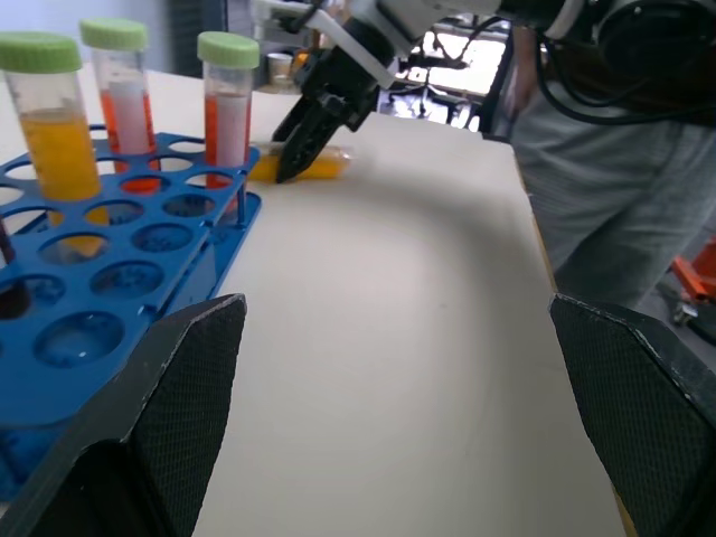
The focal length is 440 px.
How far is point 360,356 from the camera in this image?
0.230 metres

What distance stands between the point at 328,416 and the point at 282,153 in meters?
0.241

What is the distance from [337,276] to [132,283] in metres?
0.125

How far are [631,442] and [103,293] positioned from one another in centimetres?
19.6

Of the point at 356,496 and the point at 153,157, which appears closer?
the point at 356,496

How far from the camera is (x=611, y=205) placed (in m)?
0.812

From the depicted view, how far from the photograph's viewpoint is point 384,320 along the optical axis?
0.842ft

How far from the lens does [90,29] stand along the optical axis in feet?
0.835

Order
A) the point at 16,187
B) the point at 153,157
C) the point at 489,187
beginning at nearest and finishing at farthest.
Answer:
the point at 16,187, the point at 153,157, the point at 489,187

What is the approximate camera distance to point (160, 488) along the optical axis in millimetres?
61

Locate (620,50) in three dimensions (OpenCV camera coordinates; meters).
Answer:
(0.175, -0.147, 0.293)

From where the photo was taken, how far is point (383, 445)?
189mm

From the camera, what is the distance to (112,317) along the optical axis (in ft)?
0.555

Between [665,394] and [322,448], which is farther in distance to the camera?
[322,448]

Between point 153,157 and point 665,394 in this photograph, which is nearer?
point 665,394

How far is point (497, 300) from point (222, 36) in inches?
9.45

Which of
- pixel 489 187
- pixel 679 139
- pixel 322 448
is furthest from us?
pixel 679 139

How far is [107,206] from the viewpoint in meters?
0.242

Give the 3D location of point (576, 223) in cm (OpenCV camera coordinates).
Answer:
(41.7, -8.9, 84.6)

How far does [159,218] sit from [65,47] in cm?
8.9

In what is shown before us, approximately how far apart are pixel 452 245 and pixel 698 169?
638mm

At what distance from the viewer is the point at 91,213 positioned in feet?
0.766

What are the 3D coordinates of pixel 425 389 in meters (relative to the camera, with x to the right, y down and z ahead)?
(0.032, 0.060, 0.218)
